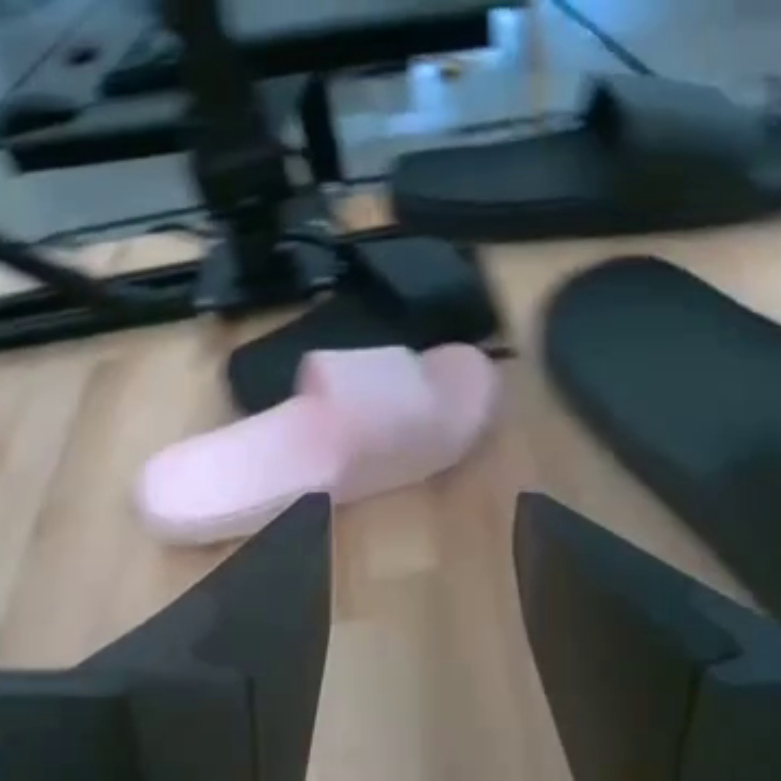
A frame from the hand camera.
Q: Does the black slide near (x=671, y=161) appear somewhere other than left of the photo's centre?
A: yes
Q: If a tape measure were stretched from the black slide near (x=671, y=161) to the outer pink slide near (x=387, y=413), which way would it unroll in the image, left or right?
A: left
